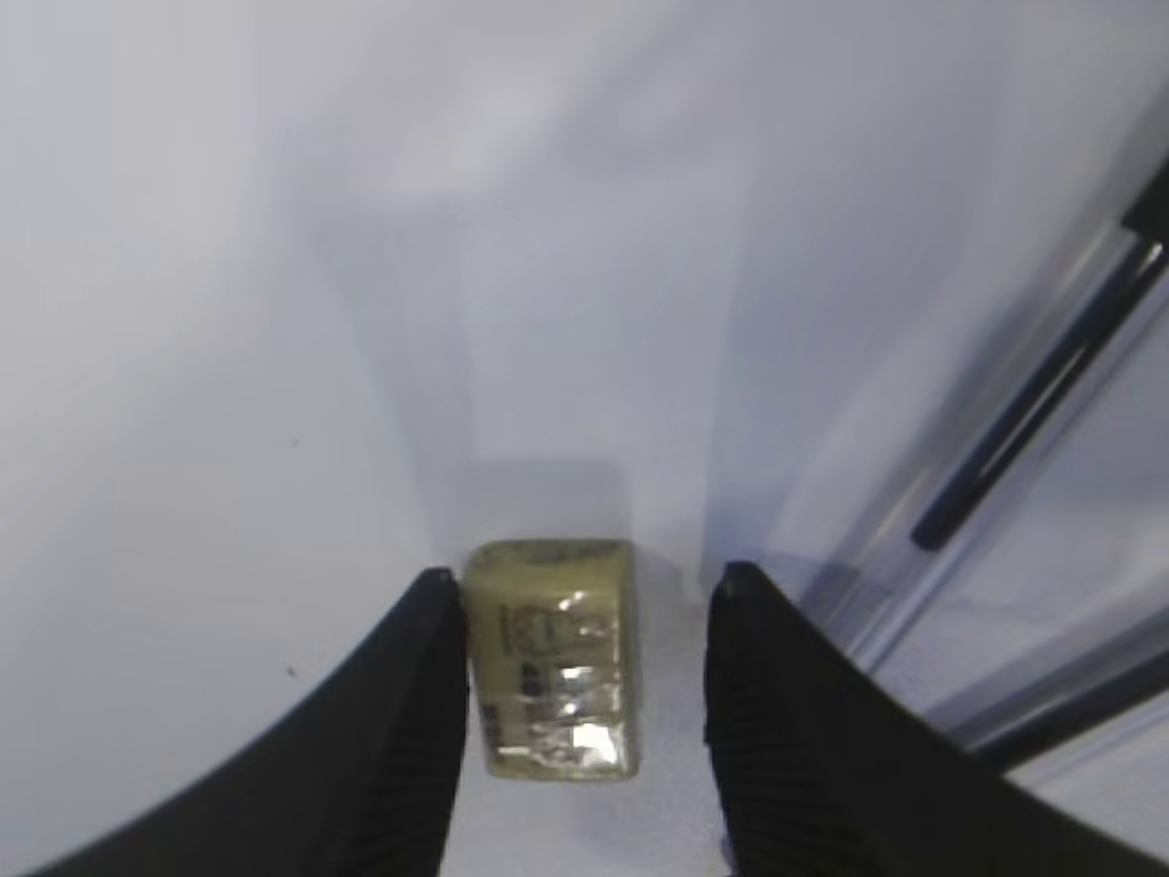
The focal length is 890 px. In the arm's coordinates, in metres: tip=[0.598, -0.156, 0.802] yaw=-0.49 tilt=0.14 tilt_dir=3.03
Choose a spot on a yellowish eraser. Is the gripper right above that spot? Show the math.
Yellowish eraser: pixel (550, 662)
Going straight down, the gripper lands at: (579, 592)
Error right in the picture ≈ -0.004 m
Error up in the picture ≈ -0.008 m
Picture right, in the arm's axes = (cos(yaw), sin(yaw)) = (cos(-0.49), sin(-0.49)) = (0.882, -0.471)
Picture up, in the arm's axes = (-sin(yaw), cos(yaw)) = (0.471, 0.882)
Move = error right × picture right + error up × picture up = -0.004 × (0.882, -0.471) + (-0.008) × (0.471, 0.882) = (-0.007, -0.005) m
Target = tip + move = (0.598, -0.156) + (-0.007, -0.005) = (0.591, -0.161) m
Distance to move = √((-0.007)² + (-0.005)²) = 0.009 m
Lined up (within 0.02 m)? 0.009 < 0.02, so yes
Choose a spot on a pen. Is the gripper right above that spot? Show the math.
Pen: pixel (1032, 413)
Going straight down, the gripper lands at: (579, 592)
Error right in the picture ≈ 0.055 m
Error up in the picture ≈ 0.027 m
Picture right, in the arm's axes = (cos(yaw), sin(yaw)) = (cos(-0.49), sin(-0.49)) = (0.882, -0.471)
Picture up, in the arm's axes = (-sin(yaw), cos(yaw)) = (0.471, 0.882)
Move = error right × picture right + error up × picture up = 0.055 × (0.882, -0.471) + 0.027 × (0.471, 0.882) = (0.061, -0.002) m
Target = tip + move = (0.598, -0.156) + (0.061, -0.002) = (0.659, -0.158) m
Distance to move = √(0.061² + (-0.002)²) = 0.061 m
Lined up (within 0.02 m)? 0.061 ≥ 0.02, so no
